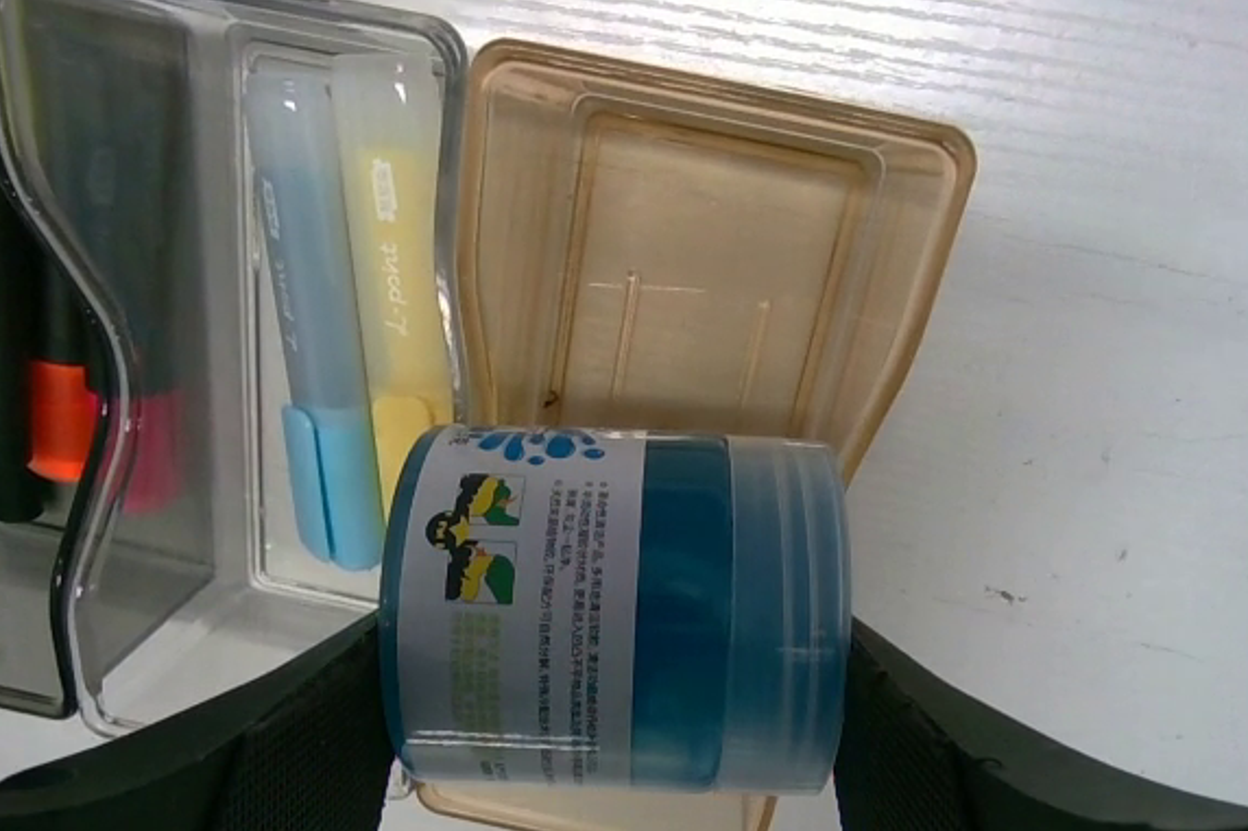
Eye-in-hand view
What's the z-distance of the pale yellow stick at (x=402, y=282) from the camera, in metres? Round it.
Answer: 0.20
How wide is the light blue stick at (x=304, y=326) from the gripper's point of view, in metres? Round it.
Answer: 0.02
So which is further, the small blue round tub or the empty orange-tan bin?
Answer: empty orange-tan bin
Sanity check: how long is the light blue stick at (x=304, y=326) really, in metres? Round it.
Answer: 0.12
